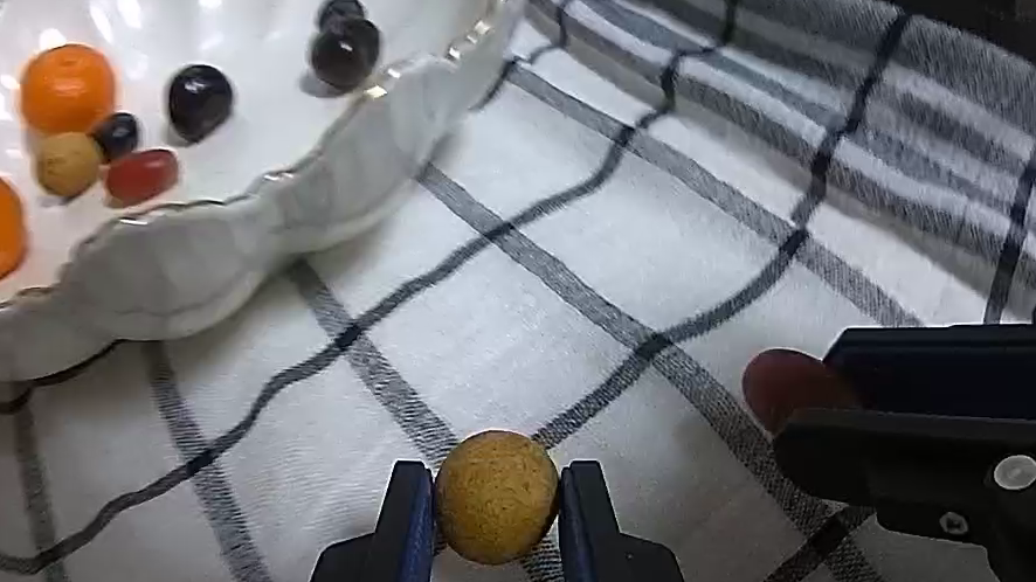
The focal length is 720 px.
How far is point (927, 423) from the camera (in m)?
0.10
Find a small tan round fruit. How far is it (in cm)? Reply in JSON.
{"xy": [499, 477], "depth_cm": 11.3}
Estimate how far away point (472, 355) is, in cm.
18.0
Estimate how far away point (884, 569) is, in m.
0.13
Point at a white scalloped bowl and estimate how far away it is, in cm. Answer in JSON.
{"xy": [304, 166], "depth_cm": 14.2}
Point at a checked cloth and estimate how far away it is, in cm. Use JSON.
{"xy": [720, 156], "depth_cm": 21.4}
